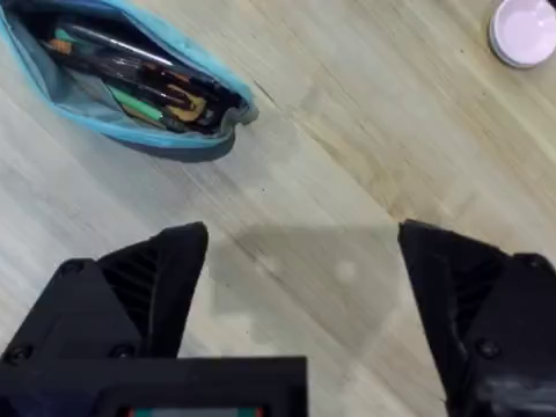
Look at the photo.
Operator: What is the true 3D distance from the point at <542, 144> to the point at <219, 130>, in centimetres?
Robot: 36.4 centimetres
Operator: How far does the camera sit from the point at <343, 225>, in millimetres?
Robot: 448 millimetres
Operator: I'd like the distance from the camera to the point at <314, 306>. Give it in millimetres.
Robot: 444 millimetres
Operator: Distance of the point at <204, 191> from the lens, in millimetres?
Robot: 438 millimetres
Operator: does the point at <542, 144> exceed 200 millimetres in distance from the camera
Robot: yes
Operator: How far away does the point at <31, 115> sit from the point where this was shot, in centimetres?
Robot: 42.6 centimetres
